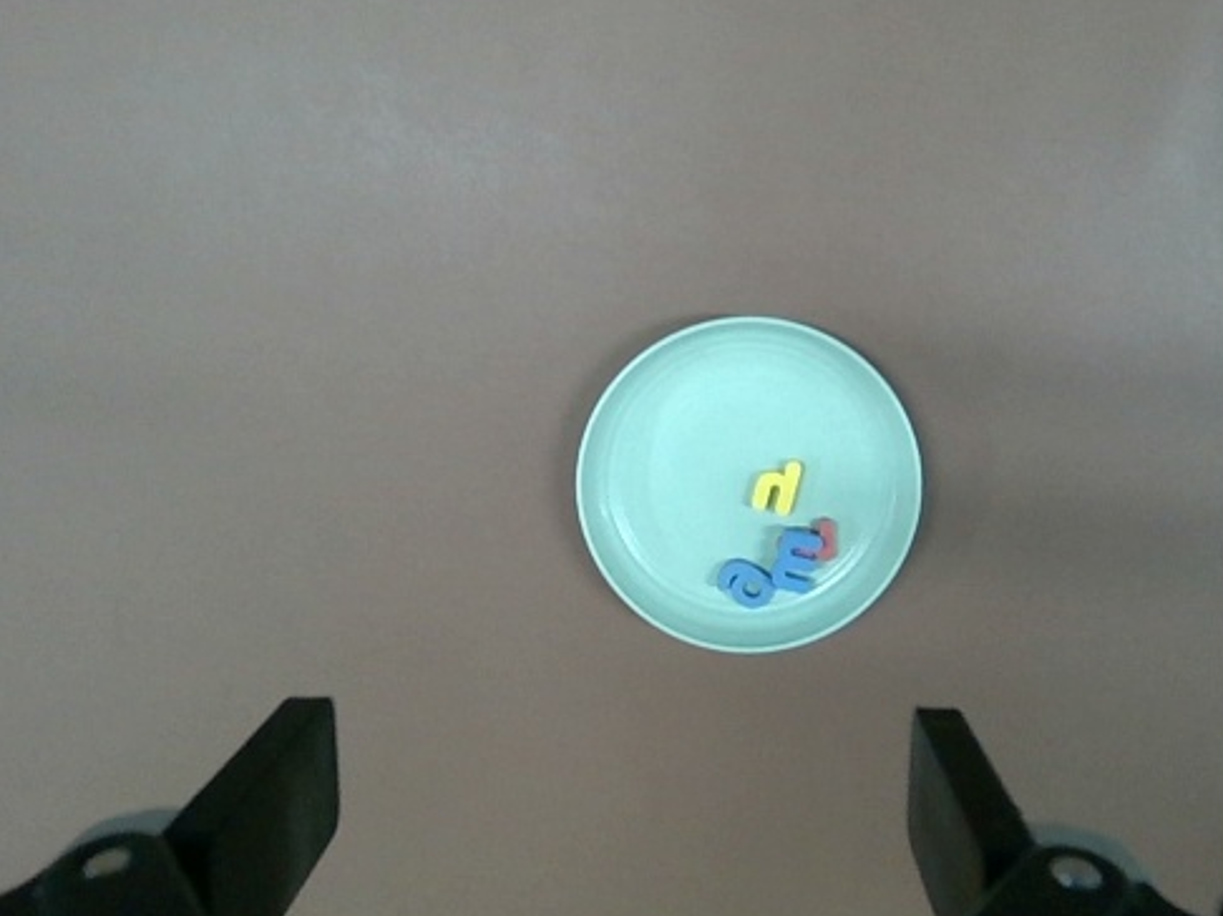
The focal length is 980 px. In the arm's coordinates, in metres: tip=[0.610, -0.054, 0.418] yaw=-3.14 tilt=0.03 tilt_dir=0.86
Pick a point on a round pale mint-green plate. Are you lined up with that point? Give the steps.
Round pale mint-green plate: pixel (733, 398)
Spot straight below the gripper: (684, 412)
Error right in the picture ≈ 0.028 m
Error up in the picture ≈ 0.008 m
Picture right, in the arm's axes = (cos(yaw), sin(yaw)) = (cos(-3.14), sin(-3.14)) = (-1.000, -0.002)
Picture up, in the arm's axes = (-sin(yaw), cos(yaw)) = (0.002, -1.000)
Move = error right · picture right + error up · picture up = 0.028 · (-1.000, -0.002) + 0.008 · (0.002, -1.000) = (-0.028, -0.008) m
Goal = tip + move = (0.610, -0.054) + (-0.028, -0.008) = (0.582, -0.062) m
Distance to move = √((-0.028)² + (-0.008)²) = 0.029 m
Lined up (within 0.02 m)? 0.029 ≥ 0.02, so no
